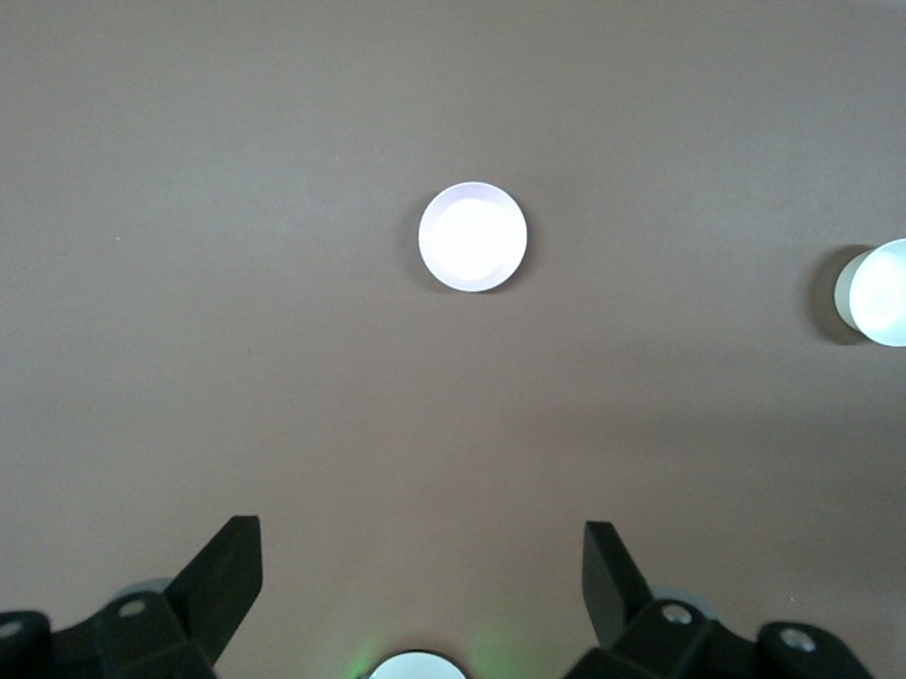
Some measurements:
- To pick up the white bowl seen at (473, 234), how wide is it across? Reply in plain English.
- About 122 mm.
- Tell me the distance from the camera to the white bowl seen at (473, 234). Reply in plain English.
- Around 649 mm.
